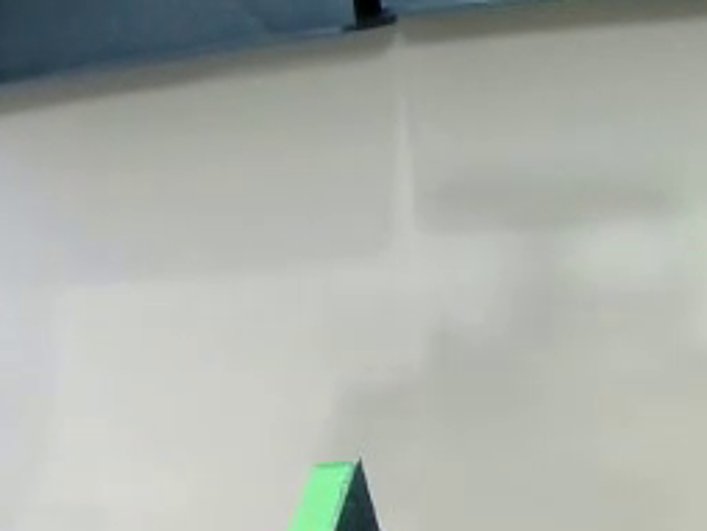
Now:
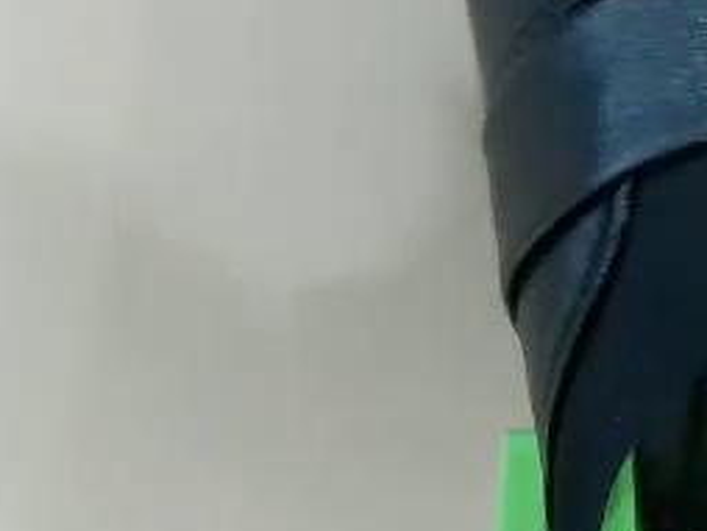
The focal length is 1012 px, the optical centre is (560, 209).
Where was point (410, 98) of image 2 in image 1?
out of view
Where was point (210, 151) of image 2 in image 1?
out of view
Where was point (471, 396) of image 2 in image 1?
out of view
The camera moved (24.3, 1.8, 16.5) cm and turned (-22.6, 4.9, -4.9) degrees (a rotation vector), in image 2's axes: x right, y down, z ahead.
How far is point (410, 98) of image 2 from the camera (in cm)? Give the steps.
In image 1: out of view, so can't triangulate
Depth ≈ 21.3 cm
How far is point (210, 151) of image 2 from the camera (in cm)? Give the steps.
In image 1: out of view, so can't triangulate
Depth ≈ 21.4 cm
